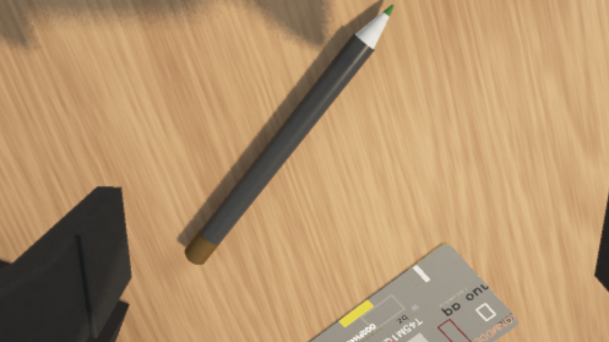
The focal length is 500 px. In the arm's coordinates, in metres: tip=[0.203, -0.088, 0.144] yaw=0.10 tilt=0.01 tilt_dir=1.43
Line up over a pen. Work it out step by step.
Pen: pixel (287, 139)
Where the gripper would land: (342, 105)
Offset right in the picture ≈ -0.021 m
Offset up in the picture ≈ -0.010 m
Picture right, in the arm's axes = (cos(yaw), sin(yaw)) = (cos(0.10), sin(0.10)) = (0.995, 0.100)
Picture up, in the arm's axes = (-sin(yaw), cos(yaw)) = (-0.100, 0.995)
Move = offset right × picture right + offset up × picture up = -0.021 × (0.995, 0.100) + (-0.010) × (-0.100, 0.995) = (-0.020, -0.012) m
Target = tip + move = (0.203, -0.088) + (-0.020, -0.012) = (0.183, -0.100) m
Length of the move = √((-0.020)² + (-0.012)²) = 0.023 m
Lined up before moving (within 0.02 m)? 0.023 ≥ 0.02, so no
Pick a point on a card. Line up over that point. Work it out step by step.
Card: pixel (411, 329)
Where the gripper would land: (342, 105)
Offset right in the picture ≈ 0.032 m
Offset up in the picture ≈ -0.102 m
Picture right, in the arm's axes = (cos(yaw), sin(yaw)) = (cos(0.10), sin(0.10)) = (0.995, 0.100)
Picture up, in the arm's axes = (-sin(yaw), cos(yaw)) = (-0.100, 0.995)
Move = offset right × picture right + offset up × picture up = 0.032 × (0.995, 0.100) + (-0.102) × (-0.100, 0.995) = (0.042, -0.098) m
Target = tip + move = (0.203, -0.088) + (0.042, -0.098) = (0.245, -0.186) m
Length of the move = √(0.042² + (-0.098)²) = 0.107 m
Lined up before moving (within 0.02 m)? 0.107 ≥ 0.02, so no
